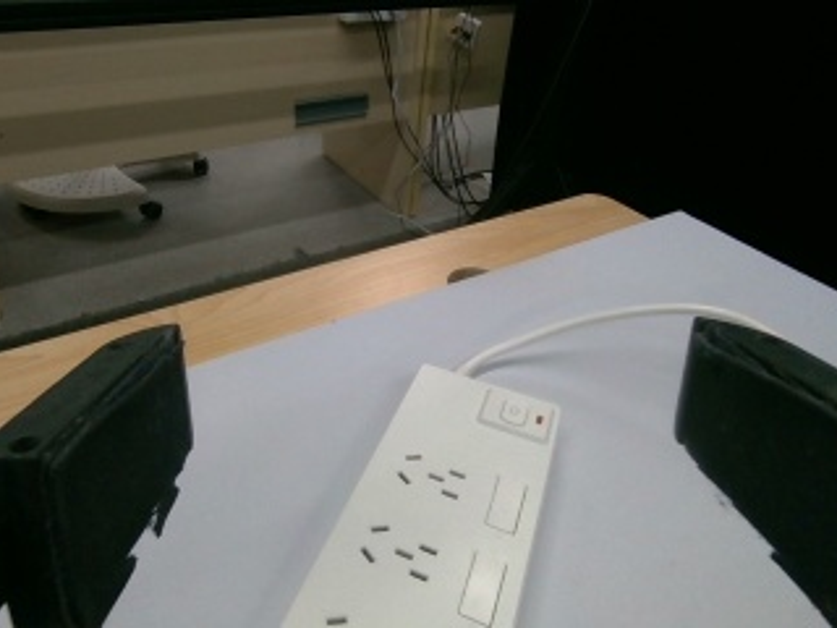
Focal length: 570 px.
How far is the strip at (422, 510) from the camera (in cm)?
26.0
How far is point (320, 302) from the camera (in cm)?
46.0
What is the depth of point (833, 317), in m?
0.444
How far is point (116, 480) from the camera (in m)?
0.069
